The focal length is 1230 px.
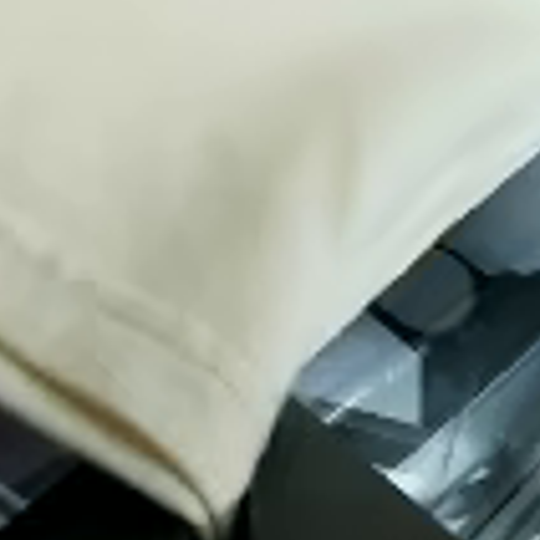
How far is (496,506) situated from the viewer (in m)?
0.527

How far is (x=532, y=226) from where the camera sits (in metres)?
0.443

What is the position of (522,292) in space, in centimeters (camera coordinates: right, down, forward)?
(9.3, 0.8, 45.8)

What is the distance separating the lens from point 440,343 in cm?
41.3

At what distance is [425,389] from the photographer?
0.413 m

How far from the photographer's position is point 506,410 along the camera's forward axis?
0.487m

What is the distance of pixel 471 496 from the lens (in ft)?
1.628

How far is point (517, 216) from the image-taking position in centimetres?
42.9

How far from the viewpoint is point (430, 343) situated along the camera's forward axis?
1.332ft

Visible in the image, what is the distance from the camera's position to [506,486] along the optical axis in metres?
0.529
